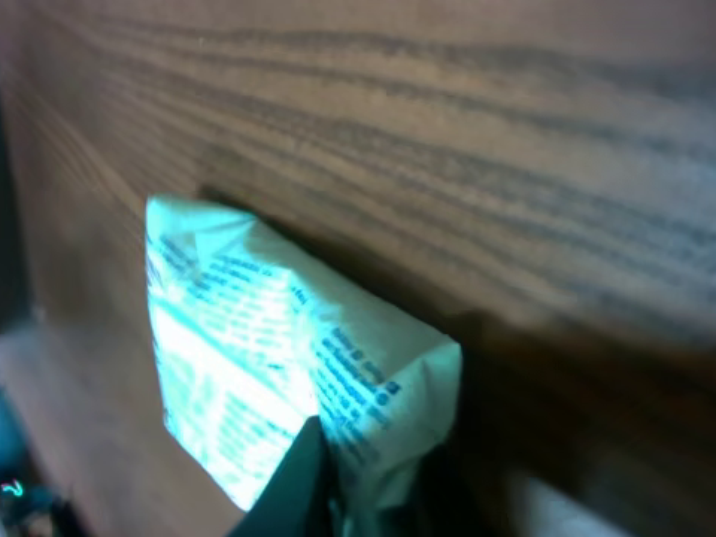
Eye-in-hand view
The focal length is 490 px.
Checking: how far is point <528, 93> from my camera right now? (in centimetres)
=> 7.3 centimetres, roughly.
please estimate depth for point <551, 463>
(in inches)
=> The depth is 3.4 inches.
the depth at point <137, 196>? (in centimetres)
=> Roughly 18.5 centimetres.
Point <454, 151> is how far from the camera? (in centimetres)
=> Approximately 8.5 centimetres.
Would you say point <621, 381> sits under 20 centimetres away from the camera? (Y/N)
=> Y
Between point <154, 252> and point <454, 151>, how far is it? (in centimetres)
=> Roughly 8.9 centimetres.
